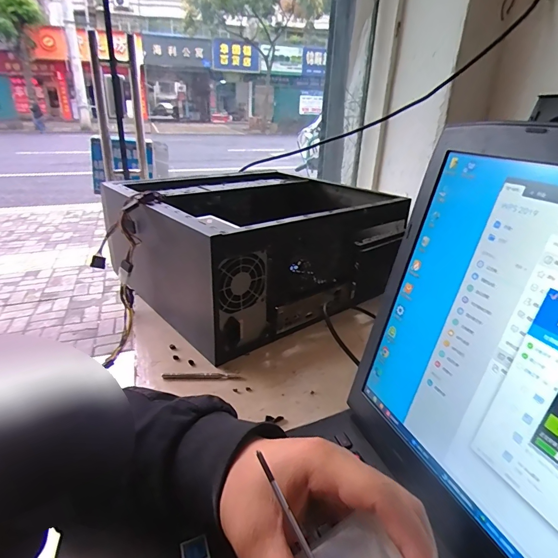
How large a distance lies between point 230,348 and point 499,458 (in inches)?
13.00

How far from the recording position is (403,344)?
30.5cm

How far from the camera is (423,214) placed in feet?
0.951

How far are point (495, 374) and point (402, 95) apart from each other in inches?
29.30

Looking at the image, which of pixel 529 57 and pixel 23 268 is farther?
pixel 23 268

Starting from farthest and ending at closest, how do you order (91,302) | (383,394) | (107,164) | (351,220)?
(91,302)
(107,164)
(351,220)
(383,394)

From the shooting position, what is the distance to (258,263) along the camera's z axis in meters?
0.474

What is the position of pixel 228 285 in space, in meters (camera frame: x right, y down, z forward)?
(-0.061, 0.009, 0.455)

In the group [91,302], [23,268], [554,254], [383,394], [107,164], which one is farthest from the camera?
[23,268]

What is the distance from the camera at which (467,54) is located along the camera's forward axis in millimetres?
669

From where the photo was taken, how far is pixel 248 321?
1.638ft

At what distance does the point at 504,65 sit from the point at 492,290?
25.73 inches

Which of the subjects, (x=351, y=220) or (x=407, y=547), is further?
(x=351, y=220)

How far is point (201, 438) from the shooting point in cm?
25.1

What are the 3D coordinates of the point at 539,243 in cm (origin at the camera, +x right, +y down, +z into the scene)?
(14.9, -2.0, 21.3)

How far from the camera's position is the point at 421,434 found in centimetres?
28.0

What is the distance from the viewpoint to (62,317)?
1888mm

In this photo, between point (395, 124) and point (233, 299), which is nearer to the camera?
point (233, 299)

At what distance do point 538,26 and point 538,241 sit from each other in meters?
0.646

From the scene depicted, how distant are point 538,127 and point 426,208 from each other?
8.7 centimetres

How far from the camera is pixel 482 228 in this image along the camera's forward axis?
0.807 ft

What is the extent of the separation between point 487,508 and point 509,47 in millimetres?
754

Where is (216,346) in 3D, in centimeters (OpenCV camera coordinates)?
(-8.0, 8.7, 47.8)
